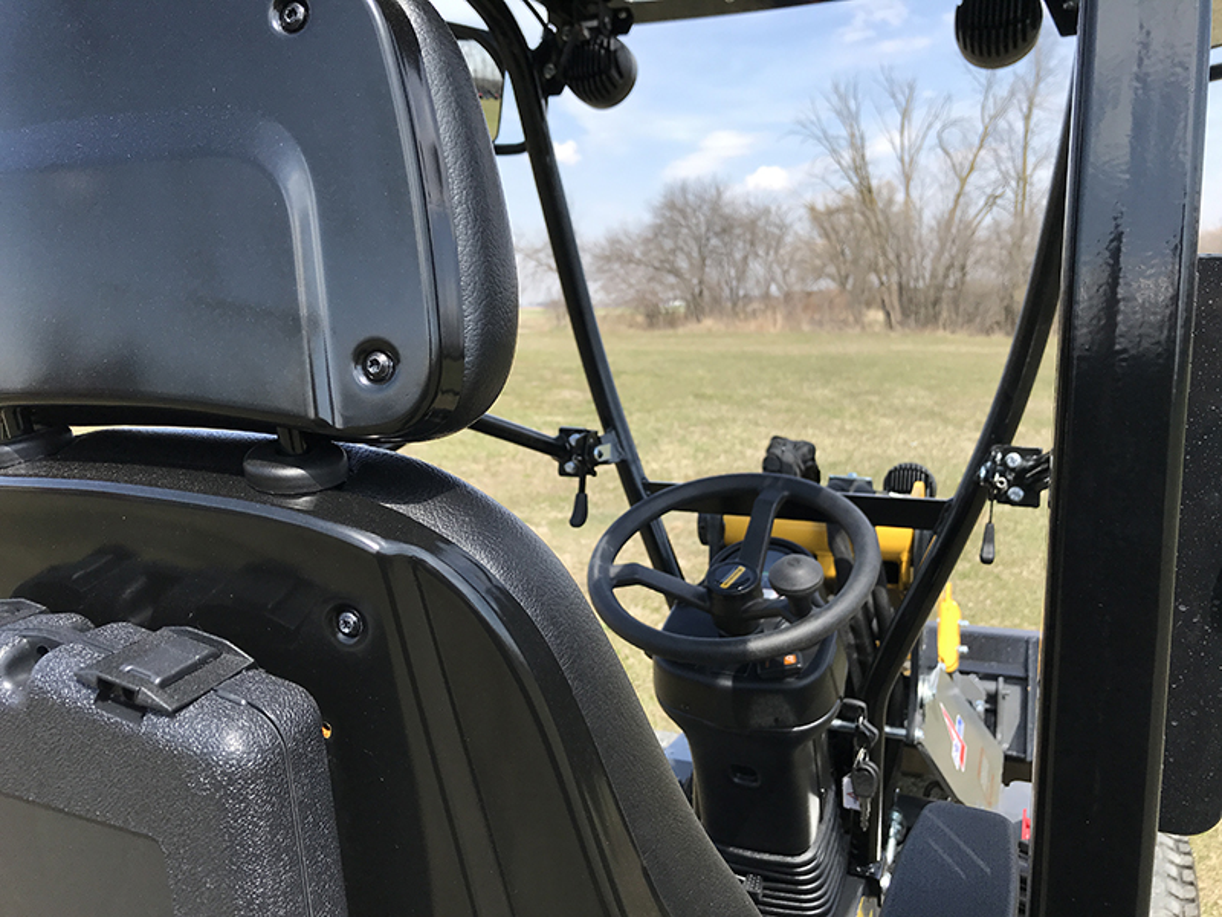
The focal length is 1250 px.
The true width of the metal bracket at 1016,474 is 9 centimeters.
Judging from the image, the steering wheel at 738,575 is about 38 centimeters long.
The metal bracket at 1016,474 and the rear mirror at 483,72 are 95 centimeters apart.
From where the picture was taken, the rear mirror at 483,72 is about 184 centimeters away.
